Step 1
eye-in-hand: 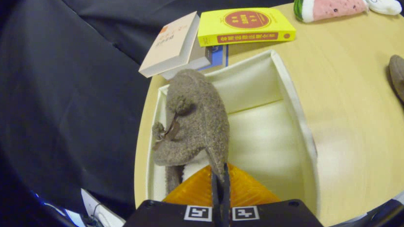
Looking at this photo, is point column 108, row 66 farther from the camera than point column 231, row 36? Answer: Yes
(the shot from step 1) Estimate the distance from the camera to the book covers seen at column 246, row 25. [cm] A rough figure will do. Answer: About 35 cm
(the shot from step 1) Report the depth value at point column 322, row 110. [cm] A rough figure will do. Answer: About 24 cm
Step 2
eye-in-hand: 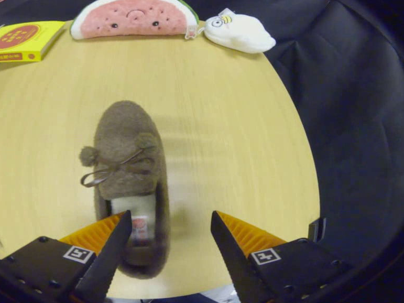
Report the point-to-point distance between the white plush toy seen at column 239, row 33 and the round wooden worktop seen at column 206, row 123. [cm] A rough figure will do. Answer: About 28 cm
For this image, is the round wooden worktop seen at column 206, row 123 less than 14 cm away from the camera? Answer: No
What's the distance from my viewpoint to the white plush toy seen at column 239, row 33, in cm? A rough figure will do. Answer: About 29 cm
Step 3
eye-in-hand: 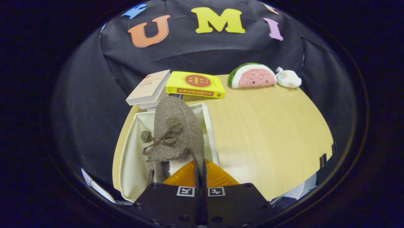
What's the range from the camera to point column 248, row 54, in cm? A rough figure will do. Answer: About 60 cm
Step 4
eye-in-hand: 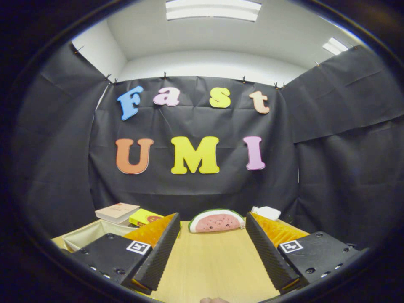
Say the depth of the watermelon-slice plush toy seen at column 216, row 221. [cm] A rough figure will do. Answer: About 60 cm
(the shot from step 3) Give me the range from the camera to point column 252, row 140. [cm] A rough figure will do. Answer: About 30 cm
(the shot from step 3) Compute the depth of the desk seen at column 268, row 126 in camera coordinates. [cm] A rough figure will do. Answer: About 33 cm
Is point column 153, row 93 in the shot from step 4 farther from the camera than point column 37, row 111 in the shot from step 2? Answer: Yes
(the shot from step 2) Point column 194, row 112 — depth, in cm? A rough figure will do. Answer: About 27 cm
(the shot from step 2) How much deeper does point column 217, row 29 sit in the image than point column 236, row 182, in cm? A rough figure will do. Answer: About 5 cm
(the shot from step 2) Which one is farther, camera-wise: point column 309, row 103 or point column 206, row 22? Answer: Point column 309, row 103
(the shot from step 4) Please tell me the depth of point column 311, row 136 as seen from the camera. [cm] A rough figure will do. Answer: About 85 cm
